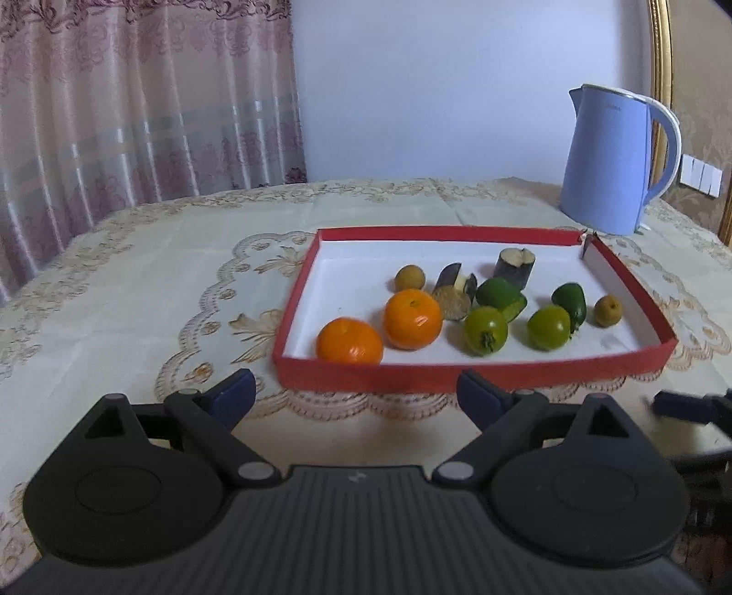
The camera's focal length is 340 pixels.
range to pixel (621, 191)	0.387 m
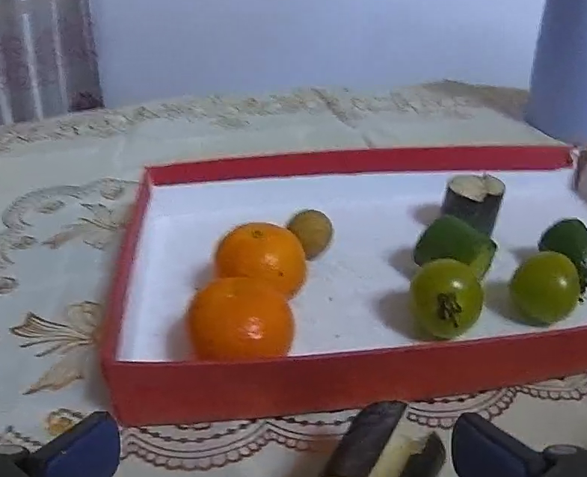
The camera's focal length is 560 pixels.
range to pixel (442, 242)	0.265 m
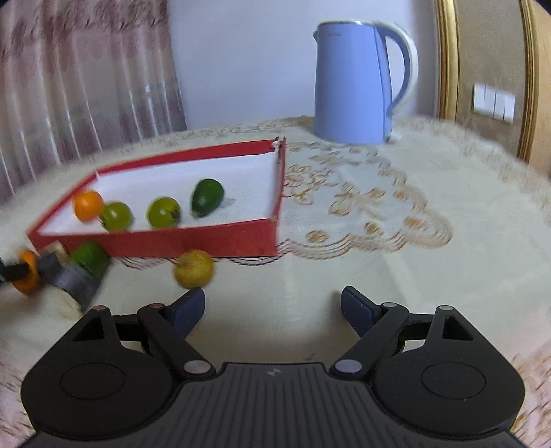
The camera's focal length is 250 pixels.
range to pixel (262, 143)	0.331 m
